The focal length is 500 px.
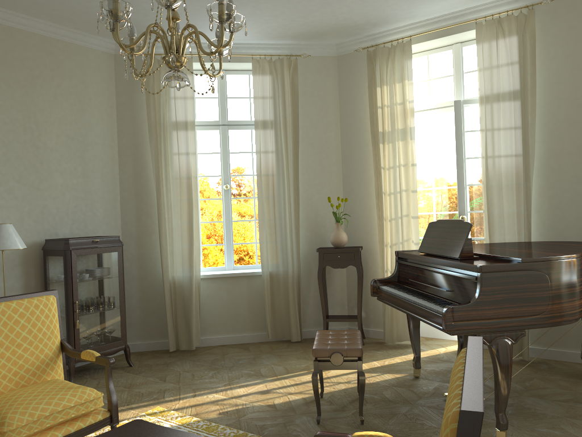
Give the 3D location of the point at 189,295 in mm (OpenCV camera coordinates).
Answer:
(-1158, 879, 5753)

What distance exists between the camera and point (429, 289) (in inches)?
154

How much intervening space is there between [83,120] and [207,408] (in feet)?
11.2

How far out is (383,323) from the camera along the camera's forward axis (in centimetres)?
582

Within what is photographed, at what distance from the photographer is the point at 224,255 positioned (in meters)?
6.40

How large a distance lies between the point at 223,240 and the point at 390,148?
7.76ft

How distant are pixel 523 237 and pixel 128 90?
4.62 meters

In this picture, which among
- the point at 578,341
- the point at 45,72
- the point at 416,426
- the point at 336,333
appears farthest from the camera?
the point at 45,72

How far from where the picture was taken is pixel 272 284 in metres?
6.10

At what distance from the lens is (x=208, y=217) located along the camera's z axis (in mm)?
6377

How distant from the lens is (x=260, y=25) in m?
5.50

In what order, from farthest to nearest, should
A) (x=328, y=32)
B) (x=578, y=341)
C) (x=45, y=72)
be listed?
(x=328, y=32) > (x=45, y=72) > (x=578, y=341)

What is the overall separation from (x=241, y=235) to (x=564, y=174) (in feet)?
12.1

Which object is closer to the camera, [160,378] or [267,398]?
[267,398]

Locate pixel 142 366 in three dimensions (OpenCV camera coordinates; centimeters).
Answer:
(-156, 155, 531)

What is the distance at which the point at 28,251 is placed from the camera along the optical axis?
5.03 meters

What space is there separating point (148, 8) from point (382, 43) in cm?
257

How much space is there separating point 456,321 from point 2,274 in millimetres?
4151

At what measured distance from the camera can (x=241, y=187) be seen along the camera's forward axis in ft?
21.1

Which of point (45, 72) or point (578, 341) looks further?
point (45, 72)

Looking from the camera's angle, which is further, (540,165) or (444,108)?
(444,108)

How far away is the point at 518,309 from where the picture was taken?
126 inches

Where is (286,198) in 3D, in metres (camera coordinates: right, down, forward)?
(-0.06, -0.24, 5.99)
